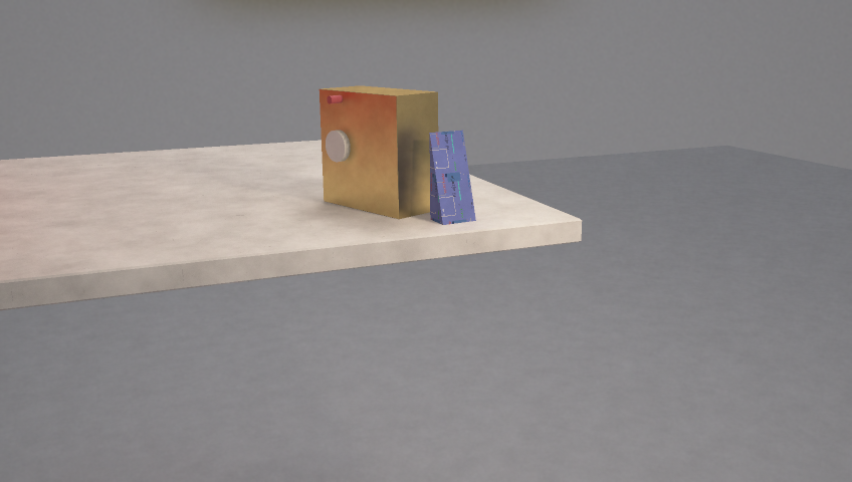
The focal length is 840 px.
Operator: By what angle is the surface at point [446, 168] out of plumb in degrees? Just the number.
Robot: 17
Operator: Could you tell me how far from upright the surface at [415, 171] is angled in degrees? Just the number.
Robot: 0
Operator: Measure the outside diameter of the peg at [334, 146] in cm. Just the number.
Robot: 4.1
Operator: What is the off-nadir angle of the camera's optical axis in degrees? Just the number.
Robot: 75
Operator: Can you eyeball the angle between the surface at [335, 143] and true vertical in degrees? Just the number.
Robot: 0
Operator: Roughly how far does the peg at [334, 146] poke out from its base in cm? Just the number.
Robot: 0.9
